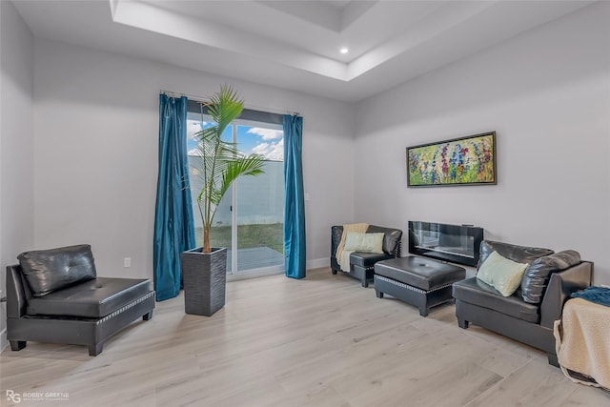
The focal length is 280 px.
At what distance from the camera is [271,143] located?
15.5ft

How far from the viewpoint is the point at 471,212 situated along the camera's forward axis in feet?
11.8

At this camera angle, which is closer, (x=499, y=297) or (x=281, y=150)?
(x=499, y=297)

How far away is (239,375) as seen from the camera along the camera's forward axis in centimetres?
208

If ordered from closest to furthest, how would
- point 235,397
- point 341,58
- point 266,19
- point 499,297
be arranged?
point 235,397
point 499,297
point 266,19
point 341,58

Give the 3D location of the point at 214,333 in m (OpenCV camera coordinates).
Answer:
(-0.86, 1.23, 2.71)

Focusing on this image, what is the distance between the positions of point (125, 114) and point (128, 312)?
7.79ft

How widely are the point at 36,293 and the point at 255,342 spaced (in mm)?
1867

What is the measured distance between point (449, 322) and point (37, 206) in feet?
14.9

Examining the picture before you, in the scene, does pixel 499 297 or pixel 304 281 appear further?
pixel 304 281

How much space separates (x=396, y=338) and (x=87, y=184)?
12.4ft

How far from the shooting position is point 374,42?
3732 mm

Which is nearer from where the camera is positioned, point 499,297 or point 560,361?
point 560,361

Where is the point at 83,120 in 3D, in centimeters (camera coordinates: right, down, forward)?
(-258, -97, 332)

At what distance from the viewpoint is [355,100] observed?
5.28 m

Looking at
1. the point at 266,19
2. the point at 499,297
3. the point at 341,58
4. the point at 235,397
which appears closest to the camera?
the point at 235,397

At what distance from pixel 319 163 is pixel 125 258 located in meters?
3.24

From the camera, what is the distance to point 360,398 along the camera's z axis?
6.02ft

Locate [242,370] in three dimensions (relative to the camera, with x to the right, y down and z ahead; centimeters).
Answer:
(-47, 125, 213)

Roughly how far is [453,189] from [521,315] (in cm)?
185

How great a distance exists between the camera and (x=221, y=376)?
206cm

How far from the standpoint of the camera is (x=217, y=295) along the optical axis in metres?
3.20

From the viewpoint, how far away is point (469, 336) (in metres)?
2.62
